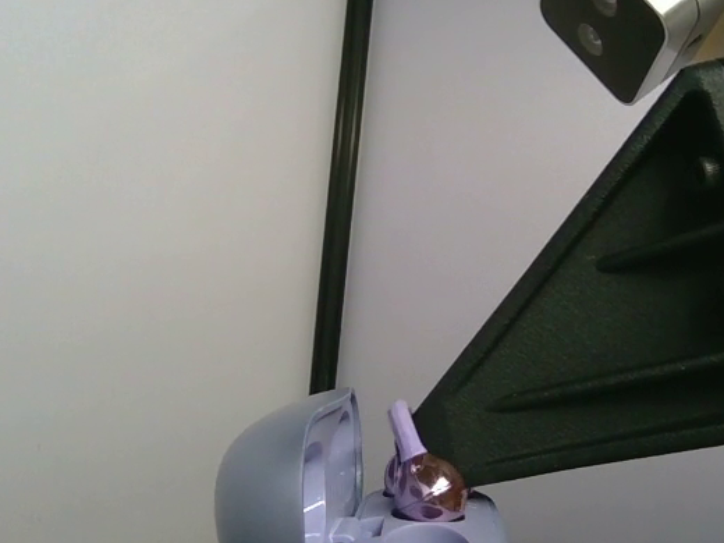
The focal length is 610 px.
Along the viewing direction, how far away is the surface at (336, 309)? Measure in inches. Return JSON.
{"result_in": 36.2}
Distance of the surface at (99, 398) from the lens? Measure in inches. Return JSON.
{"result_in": 27.0}
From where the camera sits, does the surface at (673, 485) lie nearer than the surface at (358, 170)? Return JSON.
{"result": true}
